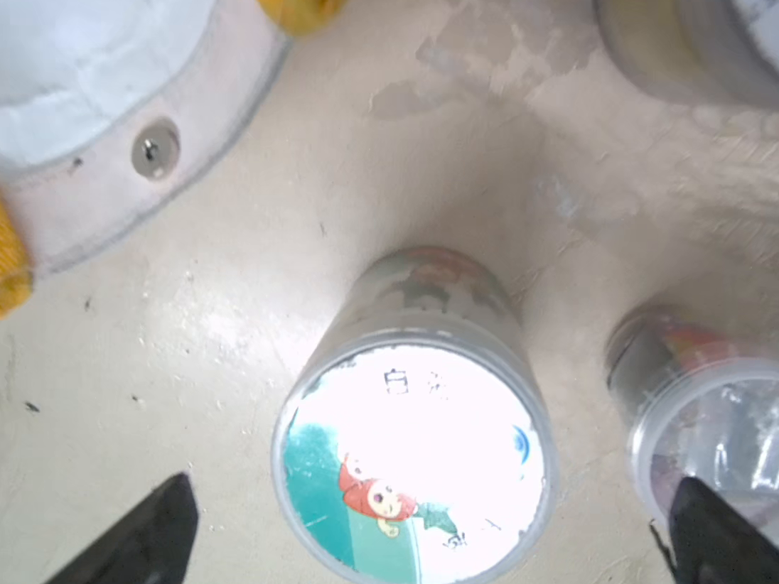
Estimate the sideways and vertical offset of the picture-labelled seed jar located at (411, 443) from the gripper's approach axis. left: 0.8 cm; down: 2.2 cm
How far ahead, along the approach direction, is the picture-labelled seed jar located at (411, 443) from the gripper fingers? 3.7 cm
